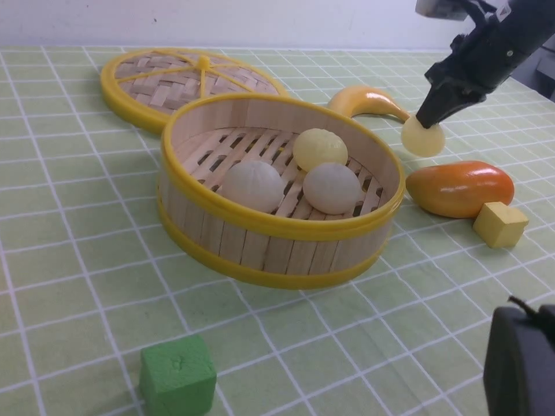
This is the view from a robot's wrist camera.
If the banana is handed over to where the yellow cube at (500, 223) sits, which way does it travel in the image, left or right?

right

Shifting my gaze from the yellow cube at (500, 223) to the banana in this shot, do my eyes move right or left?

left

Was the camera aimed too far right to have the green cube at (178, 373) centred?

yes

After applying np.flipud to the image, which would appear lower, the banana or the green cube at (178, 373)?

the banana

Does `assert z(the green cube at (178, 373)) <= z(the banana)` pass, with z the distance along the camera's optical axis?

yes

